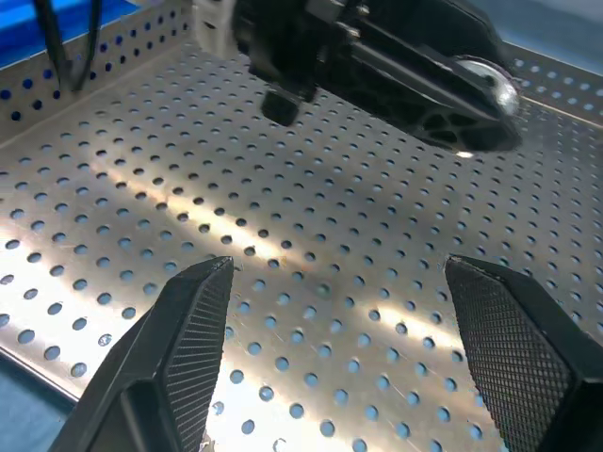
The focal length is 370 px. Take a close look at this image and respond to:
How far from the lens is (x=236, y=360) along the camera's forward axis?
21.2 centimetres

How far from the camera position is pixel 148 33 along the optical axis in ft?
1.182

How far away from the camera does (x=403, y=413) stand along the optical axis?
0.205 metres

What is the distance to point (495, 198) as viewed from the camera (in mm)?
335

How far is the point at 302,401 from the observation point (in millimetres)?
204

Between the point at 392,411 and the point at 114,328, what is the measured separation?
0.540 ft

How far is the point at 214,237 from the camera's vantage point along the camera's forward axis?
26.1cm

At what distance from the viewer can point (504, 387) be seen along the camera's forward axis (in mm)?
76

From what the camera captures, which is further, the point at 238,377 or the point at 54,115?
the point at 54,115

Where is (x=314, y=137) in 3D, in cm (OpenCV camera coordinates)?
(1.6, -8.1, 34.6)

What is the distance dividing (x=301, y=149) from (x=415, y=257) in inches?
5.40

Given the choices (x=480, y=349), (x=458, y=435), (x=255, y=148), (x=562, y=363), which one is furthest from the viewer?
(x=255, y=148)

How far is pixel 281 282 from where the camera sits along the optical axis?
0.246 m

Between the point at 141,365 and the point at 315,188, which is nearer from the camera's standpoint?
the point at 141,365

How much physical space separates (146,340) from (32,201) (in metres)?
0.249

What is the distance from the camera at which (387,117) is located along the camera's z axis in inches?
5.43

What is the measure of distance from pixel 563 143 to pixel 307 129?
29.5cm

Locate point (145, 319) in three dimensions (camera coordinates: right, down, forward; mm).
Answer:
(-28, 18, 70)

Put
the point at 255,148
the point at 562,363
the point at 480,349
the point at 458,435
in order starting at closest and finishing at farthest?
the point at 562,363, the point at 480,349, the point at 458,435, the point at 255,148

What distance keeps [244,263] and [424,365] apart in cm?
13.1

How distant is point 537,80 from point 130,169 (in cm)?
47.2

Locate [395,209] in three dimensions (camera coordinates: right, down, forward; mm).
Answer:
(81, -13, 306)

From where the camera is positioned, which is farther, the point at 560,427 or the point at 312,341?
the point at 312,341
